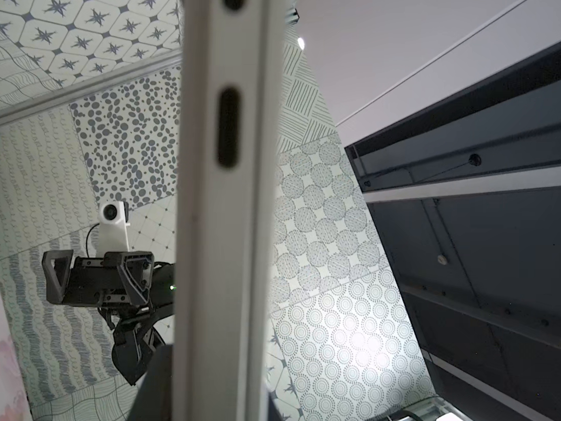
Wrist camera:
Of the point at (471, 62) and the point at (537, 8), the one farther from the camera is the point at (471, 62).
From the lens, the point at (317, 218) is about 95.2 centimeters away.
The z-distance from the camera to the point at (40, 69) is 66.4 centimeters.
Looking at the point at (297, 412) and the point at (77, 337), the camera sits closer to the point at (77, 337).
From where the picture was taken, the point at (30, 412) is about 79.0 centimeters away.
